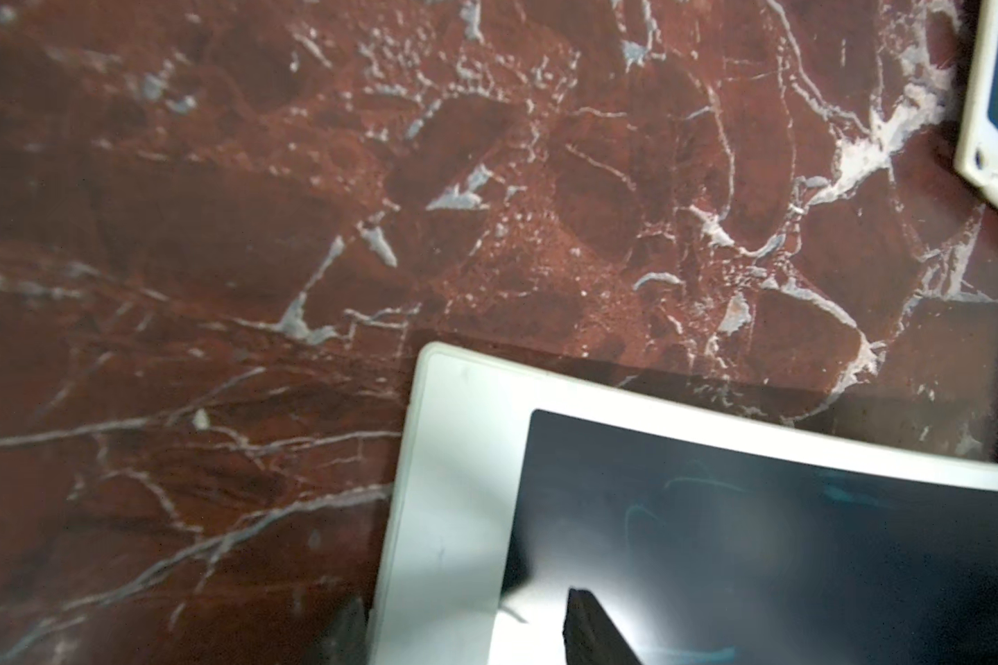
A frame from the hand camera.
Prompt: Determine the axial distance between the fingertips and the white-framed tablet at [793, 496]. Answer in a sentence.
Response: The white-framed tablet at [793, 496] is 0.044 metres ahead.

Prompt: lateral offset of the white-framed tablet at [793, 496] from the end effector's fingertips. Tell me briefly.
Response: About 0.098 metres to the right, I think.

